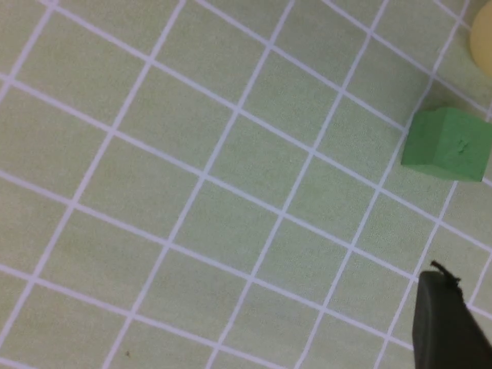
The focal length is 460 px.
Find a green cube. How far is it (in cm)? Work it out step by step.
Position in the image: (451, 136)
Endpoints: (409, 131), (489, 156)
Size in pixels = √((489 - 409)² + (156 - 131)²) = 84 px
True size ≈ 4.8 cm
Distance = focal length × true size / size in pixels = 460 × 4.8 / 84 = 26.3 cm
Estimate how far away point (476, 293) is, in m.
0.31
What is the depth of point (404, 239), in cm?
28.7
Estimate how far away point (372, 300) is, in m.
0.28
